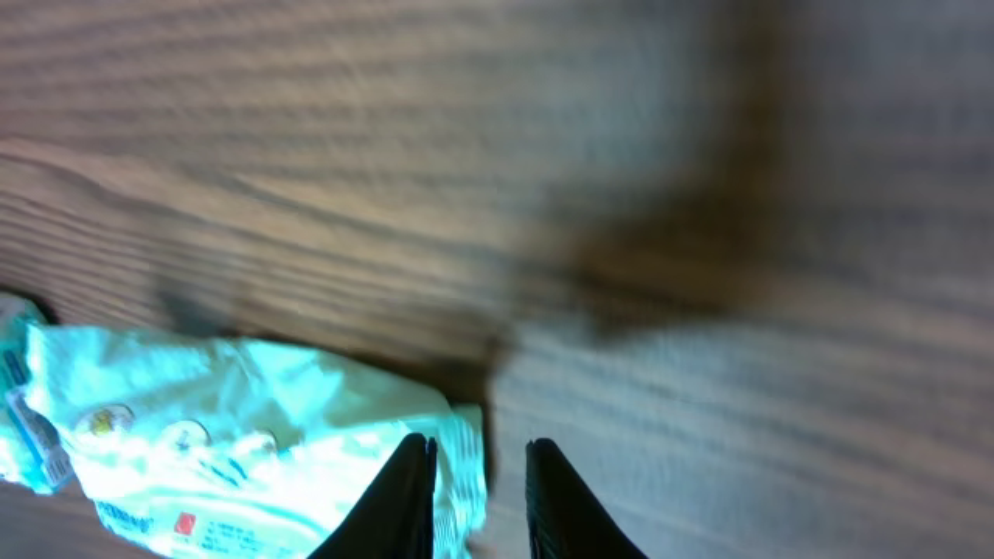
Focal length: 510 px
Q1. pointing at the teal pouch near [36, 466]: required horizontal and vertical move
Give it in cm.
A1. left: 17.1 and down: 7.1

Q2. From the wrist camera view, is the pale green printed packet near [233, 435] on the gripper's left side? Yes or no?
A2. Yes.

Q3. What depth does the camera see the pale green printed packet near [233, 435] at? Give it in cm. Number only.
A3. 12.6

